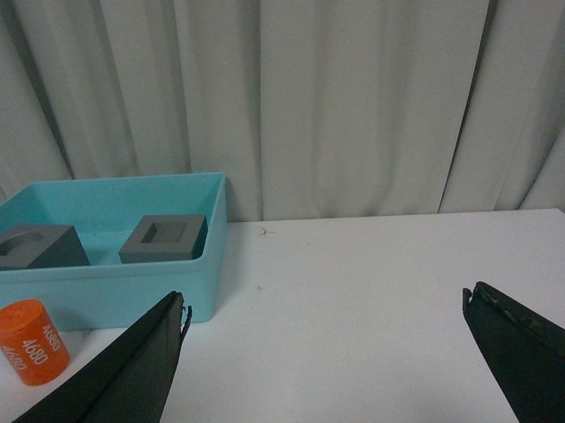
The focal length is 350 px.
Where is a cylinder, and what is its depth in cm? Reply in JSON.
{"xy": [32, 345], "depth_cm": 34.1}
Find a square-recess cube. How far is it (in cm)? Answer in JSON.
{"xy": [28, 246], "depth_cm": 46.0}
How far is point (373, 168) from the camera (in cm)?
59.3
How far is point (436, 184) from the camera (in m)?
0.605
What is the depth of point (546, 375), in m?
0.074
